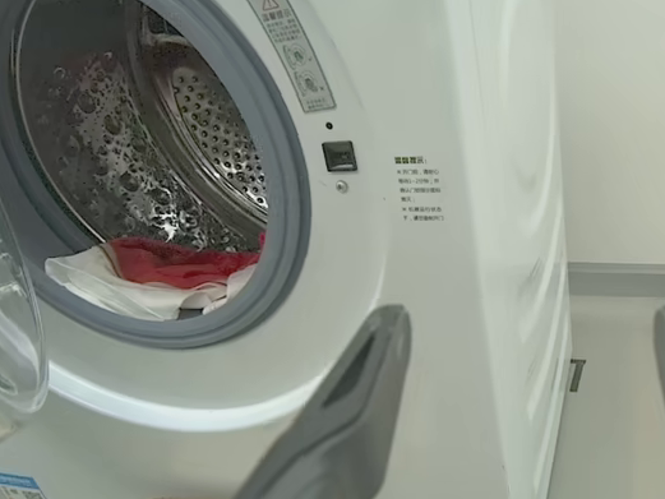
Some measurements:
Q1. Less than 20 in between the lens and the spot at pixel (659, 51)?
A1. no

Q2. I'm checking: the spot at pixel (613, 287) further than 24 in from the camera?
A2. yes

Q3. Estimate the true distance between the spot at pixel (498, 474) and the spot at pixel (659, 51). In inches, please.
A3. 25.1 in

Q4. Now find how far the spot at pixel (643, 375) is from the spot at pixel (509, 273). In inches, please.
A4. 18.6 in

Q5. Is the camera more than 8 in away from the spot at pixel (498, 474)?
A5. yes

